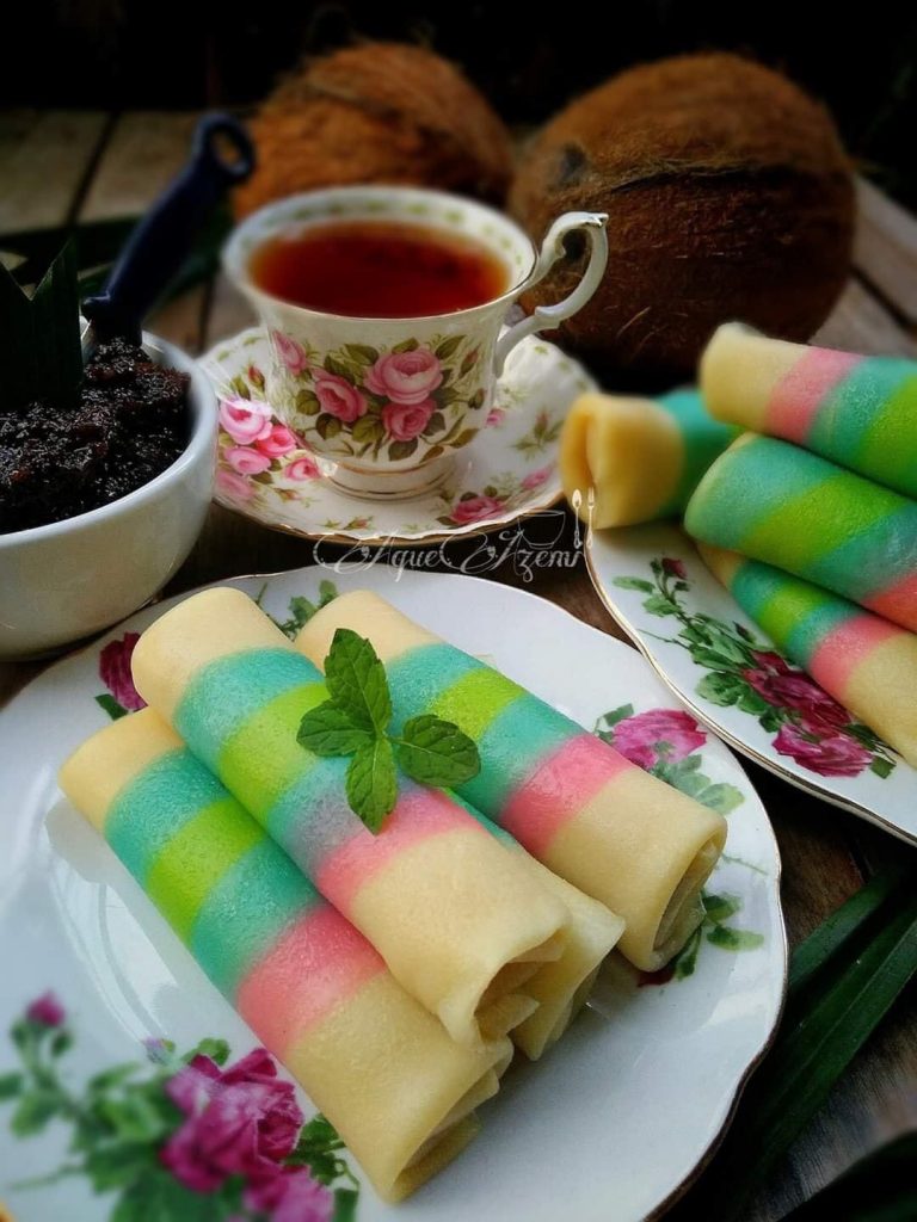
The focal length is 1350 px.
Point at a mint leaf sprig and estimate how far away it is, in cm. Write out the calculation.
Position in the image: (371, 733)
Endpoints: (325, 660), (436, 787)
Apparent size = √((436 − 325)² + (787 − 660)²) = 169 px
Real size ≈ 4.1 cm
Depth = focal length × real size ÷ apparent size = 1350 × 4.1 ÷ 169 = 32.8 cm
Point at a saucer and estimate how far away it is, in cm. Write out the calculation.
Position in the image: (436, 514)
Endpoints: (219, 460), (557, 452)
Apparent size = √((557 − 219)² + (460 − 452)²) = 338 px
Real size ≈ 11.6 cm
Depth = focal length × real size ÷ apparent size = 1350 × 11.6 ÷ 338 = 46.3 cm
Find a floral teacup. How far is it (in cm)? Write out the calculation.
Position in the image: (400, 359)
Endpoints: (290, 425), (598, 213)
Apparent size = √((598 − 290)² + (425 − 213)²) = 374 px
Real size ≈ 12.0 cm
Depth = focal length × real size ÷ apparent size = 1350 × 12.0 ÷ 374 = 43.3 cm
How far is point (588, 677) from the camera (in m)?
0.38
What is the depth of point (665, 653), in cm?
37.9
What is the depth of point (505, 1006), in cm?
29.8
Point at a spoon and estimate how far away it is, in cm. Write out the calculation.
Position in the image: (167, 232)
Endpoints: (85, 360), (239, 123)
Apparent size = √((239 − 85)² + (360 − 123)²) = 283 px
Real size ≈ 10.2 cm
Depth = focal length × real size ÷ apparent size = 1350 × 10.2 ÷ 283 = 48.7 cm
